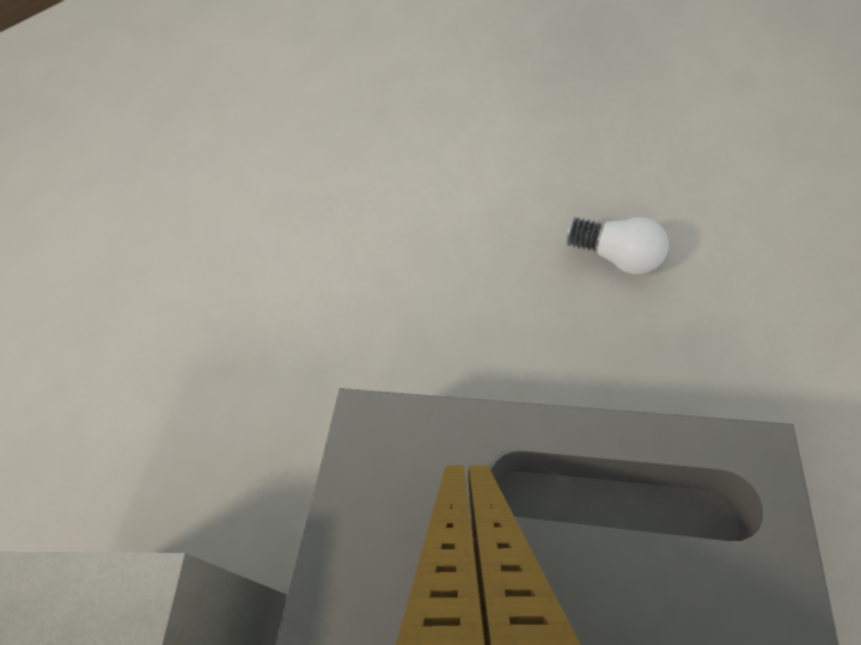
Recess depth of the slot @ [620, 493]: 1.6 cm
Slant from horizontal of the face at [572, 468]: 90°
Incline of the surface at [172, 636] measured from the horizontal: 90°
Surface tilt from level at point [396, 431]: 0°
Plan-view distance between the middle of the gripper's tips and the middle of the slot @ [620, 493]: 3.5 cm
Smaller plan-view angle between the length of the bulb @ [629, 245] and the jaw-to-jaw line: 24°
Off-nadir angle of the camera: 33°
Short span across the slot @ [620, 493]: 1.6 cm
